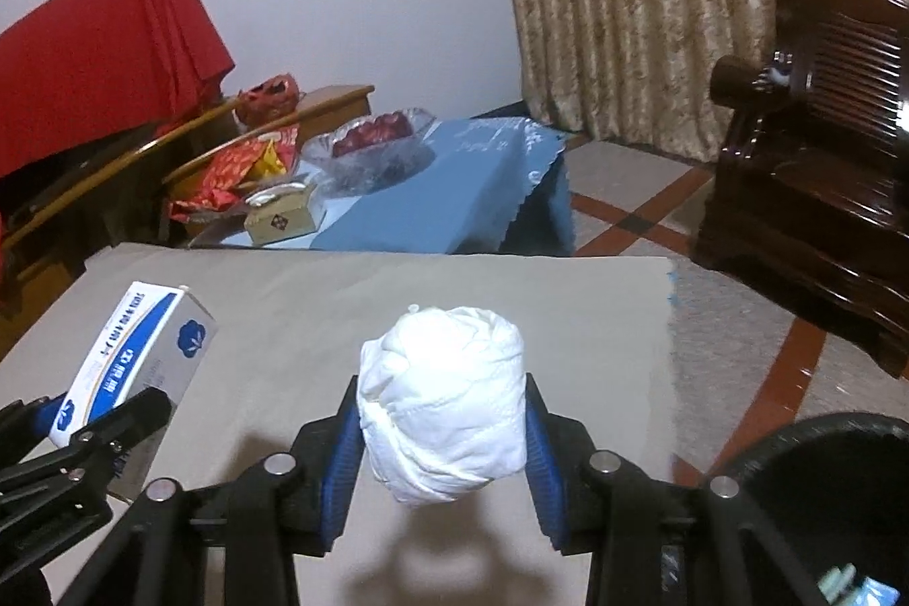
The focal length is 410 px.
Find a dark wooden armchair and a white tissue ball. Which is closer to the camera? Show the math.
Dark wooden armchair: at (786, 183), depth ≈ 75.0 cm
White tissue ball: at (442, 386), depth ≈ 9.5 cm
Depths: 9.5 < 75.0
Closer: white tissue ball
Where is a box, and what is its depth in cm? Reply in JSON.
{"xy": [289, 213], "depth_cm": 60.3}
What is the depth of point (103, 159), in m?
1.028
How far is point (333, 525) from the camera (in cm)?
6.8
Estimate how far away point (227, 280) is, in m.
0.568
